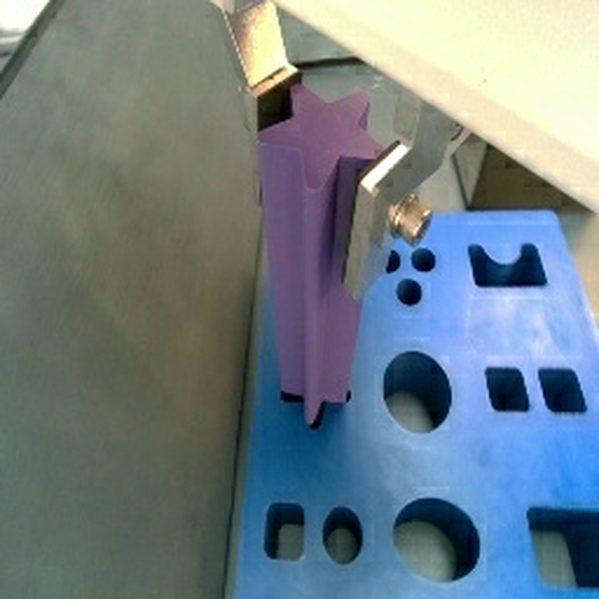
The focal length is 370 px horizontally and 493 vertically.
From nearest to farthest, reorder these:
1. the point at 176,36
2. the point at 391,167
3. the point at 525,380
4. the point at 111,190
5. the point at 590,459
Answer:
the point at 391,167 → the point at 590,459 → the point at 525,380 → the point at 111,190 → the point at 176,36

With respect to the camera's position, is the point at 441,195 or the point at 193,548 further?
the point at 441,195

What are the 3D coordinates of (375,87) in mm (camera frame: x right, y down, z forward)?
(107, -207, 470)

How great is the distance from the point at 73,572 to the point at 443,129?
0.737ft

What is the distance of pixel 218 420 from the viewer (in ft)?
0.903

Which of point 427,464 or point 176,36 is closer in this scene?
point 427,464

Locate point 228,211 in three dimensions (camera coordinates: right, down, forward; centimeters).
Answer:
(-6.1, -6.4, 34.7)

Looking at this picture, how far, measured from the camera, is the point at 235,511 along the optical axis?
262mm

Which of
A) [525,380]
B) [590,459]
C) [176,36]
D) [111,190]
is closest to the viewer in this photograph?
[590,459]

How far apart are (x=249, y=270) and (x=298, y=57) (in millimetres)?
280

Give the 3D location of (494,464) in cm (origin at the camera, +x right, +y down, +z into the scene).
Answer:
(11.8, 7.1, 21.2)

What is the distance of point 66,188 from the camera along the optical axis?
24.4 cm

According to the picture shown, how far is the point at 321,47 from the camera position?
0.494 metres

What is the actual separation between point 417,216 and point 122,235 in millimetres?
223

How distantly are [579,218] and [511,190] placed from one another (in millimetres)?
73

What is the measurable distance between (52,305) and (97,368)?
0.038 m

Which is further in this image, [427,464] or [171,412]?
[171,412]

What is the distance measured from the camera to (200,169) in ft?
1.106

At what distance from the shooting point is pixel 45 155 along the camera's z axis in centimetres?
24.1

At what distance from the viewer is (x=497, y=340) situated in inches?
9.68

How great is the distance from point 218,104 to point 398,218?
0.325 m

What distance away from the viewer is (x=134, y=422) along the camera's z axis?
0.230 meters

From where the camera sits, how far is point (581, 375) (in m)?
0.229
